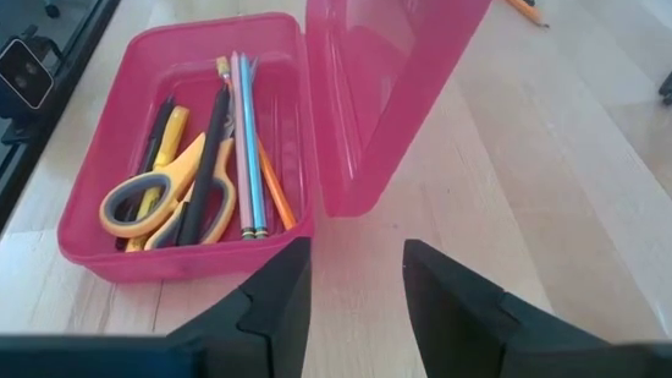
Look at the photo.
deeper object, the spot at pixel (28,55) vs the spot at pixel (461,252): spot at pixel (28,55)
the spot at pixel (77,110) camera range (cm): 32.7
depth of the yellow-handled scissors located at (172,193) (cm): 24.2
